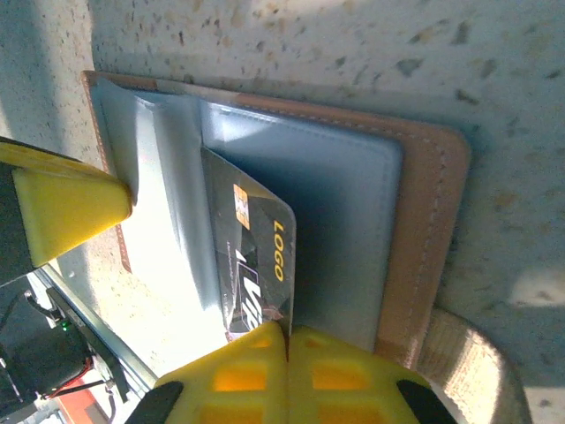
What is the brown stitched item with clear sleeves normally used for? It is normally used for keeping cards together and protected.
Give me the range from the camera to the card holder at (x=424, y=221). I need it in inches. Just the number. 2.7
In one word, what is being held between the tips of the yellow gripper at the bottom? Card
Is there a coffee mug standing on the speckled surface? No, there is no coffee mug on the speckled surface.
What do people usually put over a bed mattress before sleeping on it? A fitted sheet
